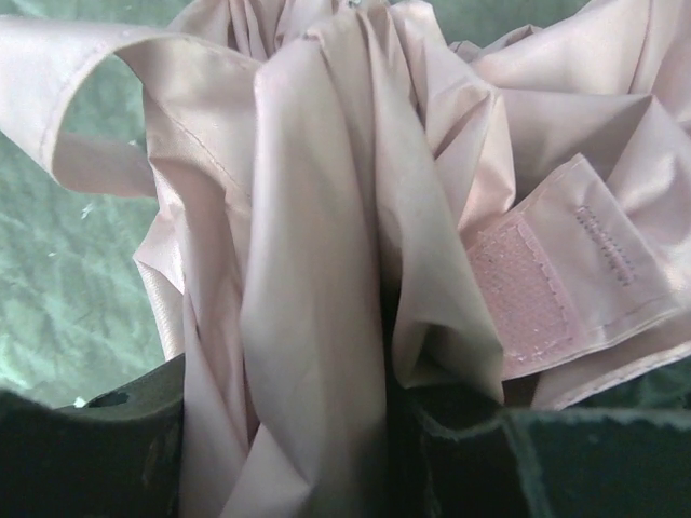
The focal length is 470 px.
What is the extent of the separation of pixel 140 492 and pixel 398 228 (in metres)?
0.055

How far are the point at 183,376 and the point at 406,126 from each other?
62 millimetres

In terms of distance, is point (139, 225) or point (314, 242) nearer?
point (314, 242)

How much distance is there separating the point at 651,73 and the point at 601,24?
0.015 metres

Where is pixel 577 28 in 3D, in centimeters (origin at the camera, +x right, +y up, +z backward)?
(4.6, 4.6, -9.4)

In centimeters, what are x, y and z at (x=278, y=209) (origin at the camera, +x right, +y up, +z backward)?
(-1.0, 0.7, -6.9)

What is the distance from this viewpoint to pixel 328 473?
0.073m

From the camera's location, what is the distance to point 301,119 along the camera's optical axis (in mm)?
71

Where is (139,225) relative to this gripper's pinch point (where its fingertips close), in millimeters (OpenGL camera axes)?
(-65, 31, -16)

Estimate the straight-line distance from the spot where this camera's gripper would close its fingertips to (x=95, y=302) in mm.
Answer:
92

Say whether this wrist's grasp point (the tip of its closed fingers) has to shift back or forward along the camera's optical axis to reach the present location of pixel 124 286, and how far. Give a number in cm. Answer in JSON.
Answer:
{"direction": "forward", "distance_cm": 2.4}

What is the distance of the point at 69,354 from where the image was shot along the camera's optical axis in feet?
0.612

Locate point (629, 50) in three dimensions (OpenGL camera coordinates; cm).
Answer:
(5.8, 4.3, -9.6)

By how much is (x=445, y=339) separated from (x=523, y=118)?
4.7 centimetres

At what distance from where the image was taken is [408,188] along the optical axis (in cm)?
7.7

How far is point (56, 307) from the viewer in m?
0.181

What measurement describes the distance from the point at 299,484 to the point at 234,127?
6.0 centimetres

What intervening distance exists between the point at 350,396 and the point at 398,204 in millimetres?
33

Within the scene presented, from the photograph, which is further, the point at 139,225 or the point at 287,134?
the point at 139,225

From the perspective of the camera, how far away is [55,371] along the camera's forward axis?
19.0 centimetres

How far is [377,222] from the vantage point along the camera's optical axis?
0.082 meters

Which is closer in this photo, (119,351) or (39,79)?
(39,79)

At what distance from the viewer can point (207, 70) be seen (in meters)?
0.078

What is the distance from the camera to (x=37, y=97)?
2.75 inches

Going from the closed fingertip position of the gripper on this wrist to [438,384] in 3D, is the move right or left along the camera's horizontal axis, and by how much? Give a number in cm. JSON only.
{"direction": "right", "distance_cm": 2.7}
